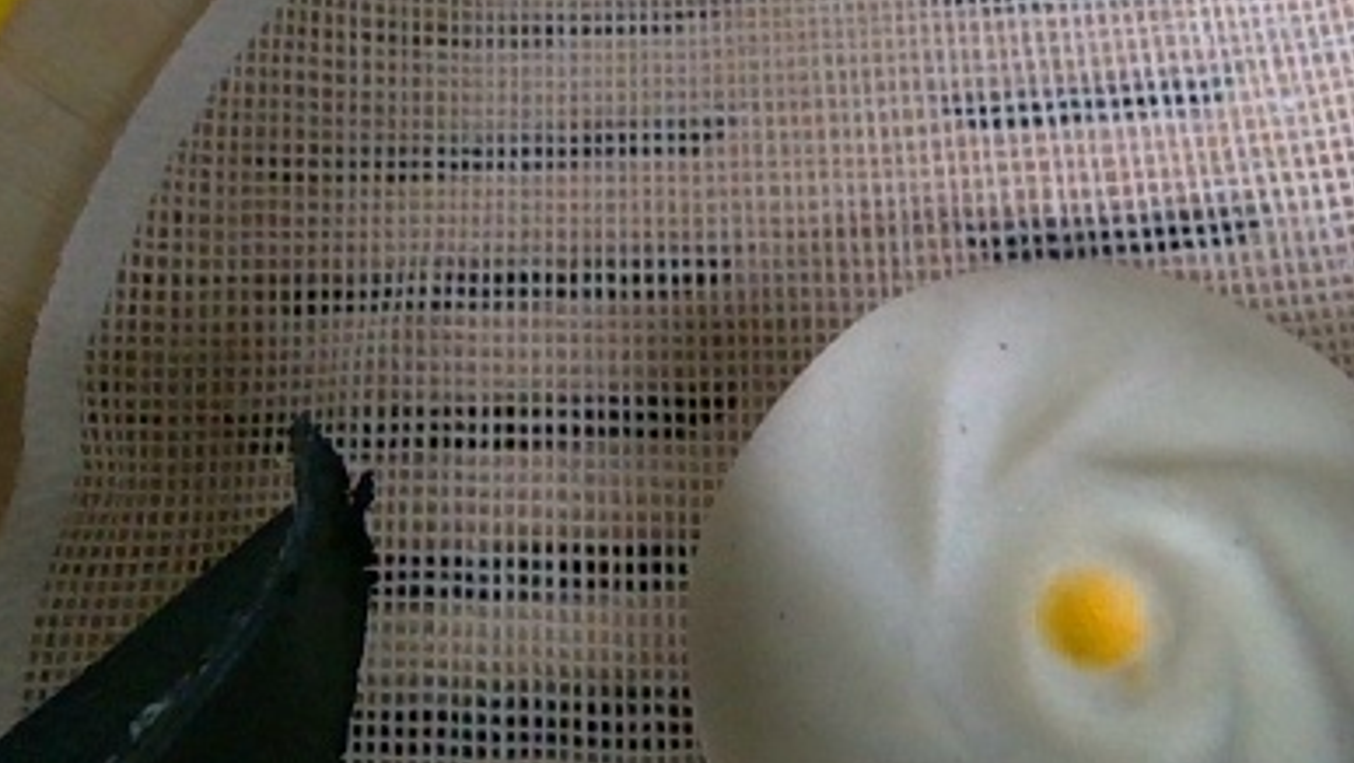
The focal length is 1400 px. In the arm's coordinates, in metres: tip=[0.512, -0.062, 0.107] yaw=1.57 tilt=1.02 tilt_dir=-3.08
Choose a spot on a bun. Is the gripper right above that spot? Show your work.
Bun: at (1061, 677)
Where the gripper would land: (917, 517)
Offset right in the picture ≈ 0.008 m
Offset up in the picture ≈ -0.014 m
Picture right, in the arm's axes = (cos(yaw), sin(yaw)) = (cos(1.57), sin(1.57)) = (0.001, 1.000)
Picture up, in the arm's axes = (-sin(yaw), cos(yaw)) = (-1.000, 0.001)
Move = offset right * picture right + offset up * picture up = 0.008 * (0.001, 1.000) + (-0.014) * (-1.000, 0.001) = (0.014, 0.008) m
Target = tip + move = (0.512, -0.062) + (0.014, 0.008) = (0.526, -0.054) m
Length of the move = sqrt(0.014^2 + 0.008^2) = 0.016 m
Lined up (within 0.02 m)? 0.016 < 0.02, so yes
